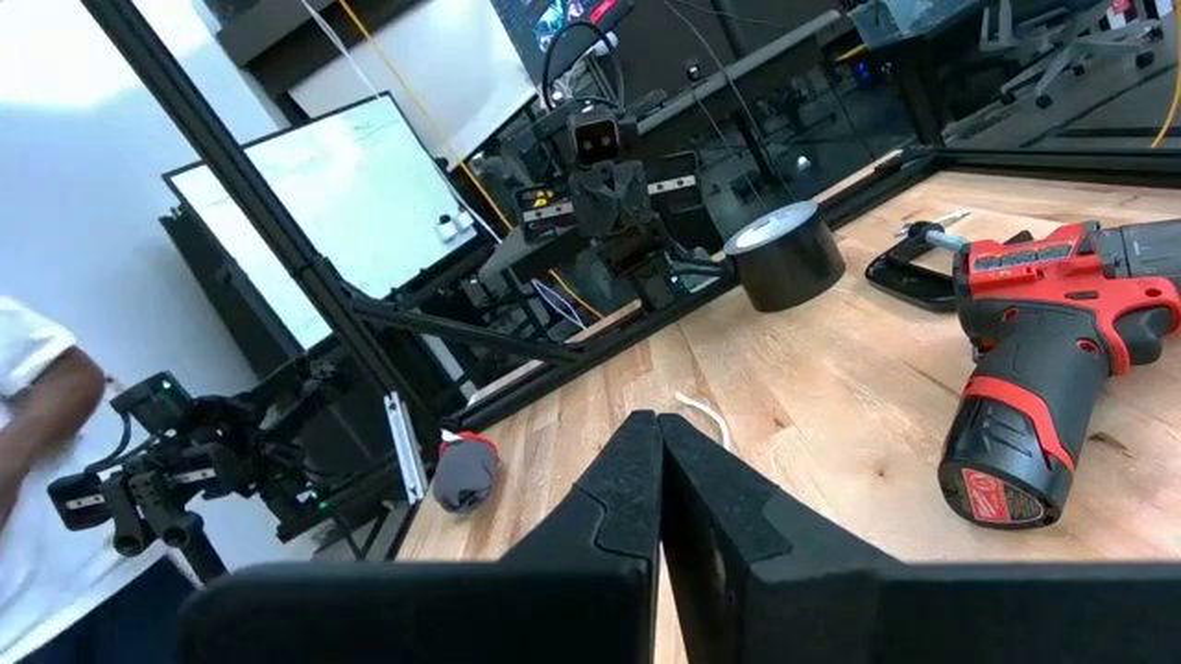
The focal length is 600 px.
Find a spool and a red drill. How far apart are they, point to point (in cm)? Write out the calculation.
Spool: at (785, 255), depth ≈ 58.5 cm
Red drill: at (1067, 301), depth ≈ 31.0 cm
Gap across the image ≈ 8.9 cm
Depth gap = 58.5 − 31.0 = 27.5 cm
Distance = √(gap across the image² + depth gap²) = √(8.9² + 27.5²) = 28.9 cm
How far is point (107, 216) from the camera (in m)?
2.763
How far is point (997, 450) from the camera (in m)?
0.257
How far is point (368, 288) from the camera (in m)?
2.923
